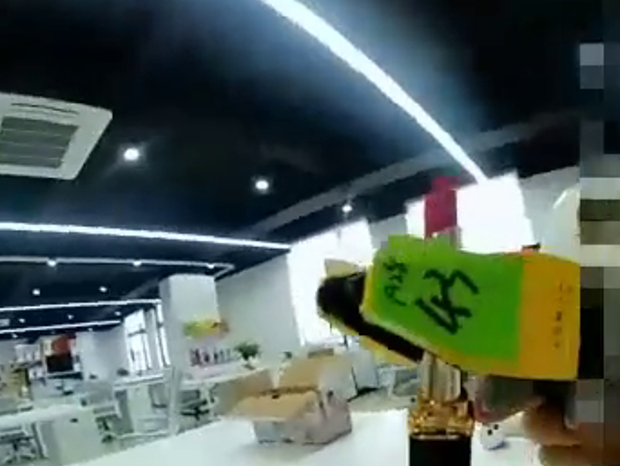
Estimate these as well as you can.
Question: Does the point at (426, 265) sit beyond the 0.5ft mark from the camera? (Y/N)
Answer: N.

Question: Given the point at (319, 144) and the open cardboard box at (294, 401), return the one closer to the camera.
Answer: open cardboard box at (294, 401)

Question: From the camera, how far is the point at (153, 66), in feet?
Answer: 7.8

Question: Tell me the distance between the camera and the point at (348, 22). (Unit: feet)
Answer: 7.6

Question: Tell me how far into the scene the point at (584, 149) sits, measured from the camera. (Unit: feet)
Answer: 12.2

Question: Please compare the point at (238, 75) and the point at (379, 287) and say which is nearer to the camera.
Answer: point at (379, 287)

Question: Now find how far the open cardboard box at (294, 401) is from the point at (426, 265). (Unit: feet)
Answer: 2.6

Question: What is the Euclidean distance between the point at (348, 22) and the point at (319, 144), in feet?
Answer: 5.4

